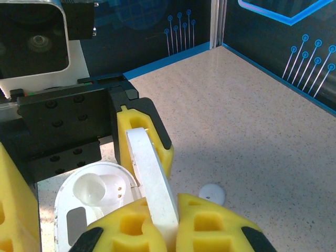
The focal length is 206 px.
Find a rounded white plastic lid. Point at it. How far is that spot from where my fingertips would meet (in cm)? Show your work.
Where the fingertips would meet: pixel (171, 204), depth ≈ 9.3 cm
Rounded white plastic lid: pixel (212, 194), depth ≈ 38.7 cm
Ahead = object depth − fingertip depth = 38.7 − 9.3 = 29.4 cm
Right of the fingertips ≈ 8.1 cm
Down from the fingertips ≈ 9.0 cm
Straight-line distance = √(ahead² + right² + down²) = √(29.4² + 8.1² + 9.0²) = 31.8 cm
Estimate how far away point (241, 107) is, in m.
0.56
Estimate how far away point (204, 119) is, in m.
0.54
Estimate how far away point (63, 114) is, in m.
0.14
